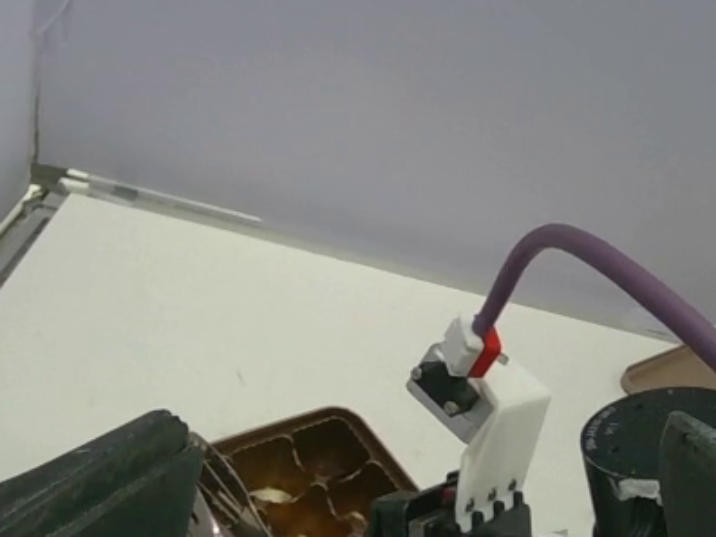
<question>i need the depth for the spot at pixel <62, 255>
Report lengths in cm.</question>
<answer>~68.8 cm</answer>
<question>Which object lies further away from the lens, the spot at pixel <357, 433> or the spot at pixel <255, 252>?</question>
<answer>the spot at pixel <255, 252></answer>
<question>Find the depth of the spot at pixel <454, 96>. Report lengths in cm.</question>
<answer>~71.5 cm</answer>
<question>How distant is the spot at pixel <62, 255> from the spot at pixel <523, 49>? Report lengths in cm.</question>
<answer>~43.0 cm</answer>
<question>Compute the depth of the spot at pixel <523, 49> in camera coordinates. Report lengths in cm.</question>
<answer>~68.6 cm</answer>
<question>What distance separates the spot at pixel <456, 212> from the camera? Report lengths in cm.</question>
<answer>~77.8 cm</answer>
